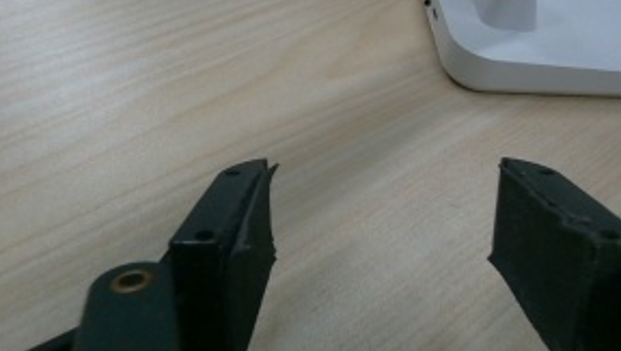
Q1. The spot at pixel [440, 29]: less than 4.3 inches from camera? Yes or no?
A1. No

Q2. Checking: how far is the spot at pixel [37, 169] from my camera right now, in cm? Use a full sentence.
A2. In this image, the depth of the spot at pixel [37, 169] is roughly 14.7 centimeters.

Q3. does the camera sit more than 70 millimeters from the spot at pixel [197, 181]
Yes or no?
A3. Yes

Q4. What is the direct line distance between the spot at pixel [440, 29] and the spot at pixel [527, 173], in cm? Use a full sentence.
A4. The actual distance between the spot at pixel [440, 29] and the spot at pixel [527, 173] is close to 11.2 centimeters.

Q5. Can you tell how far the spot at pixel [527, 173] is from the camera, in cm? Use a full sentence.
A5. The camera is separated from the spot at pixel [527, 173] by 8.8 centimeters.

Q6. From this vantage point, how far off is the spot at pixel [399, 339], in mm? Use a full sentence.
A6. The spot at pixel [399, 339] appears at a camera distance of 116 millimeters.

